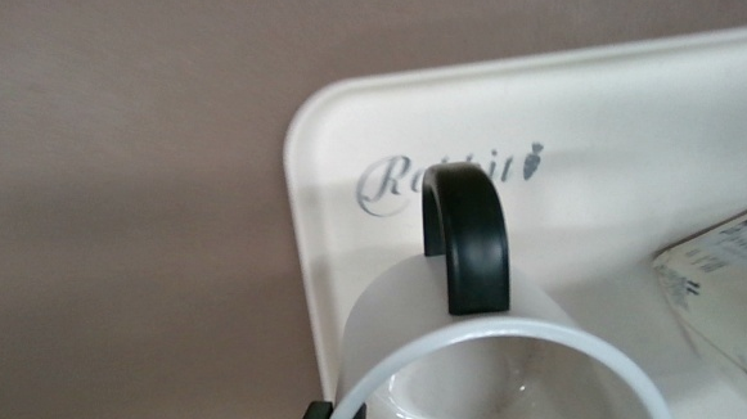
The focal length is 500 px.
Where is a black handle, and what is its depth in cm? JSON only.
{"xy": [464, 225], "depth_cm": 12.1}
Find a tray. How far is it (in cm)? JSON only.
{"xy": [619, 151], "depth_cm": 22.4}
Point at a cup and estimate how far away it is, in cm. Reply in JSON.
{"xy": [495, 390], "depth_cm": 20.6}
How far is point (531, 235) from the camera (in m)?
0.237
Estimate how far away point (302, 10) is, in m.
0.215
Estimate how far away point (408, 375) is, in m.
0.205
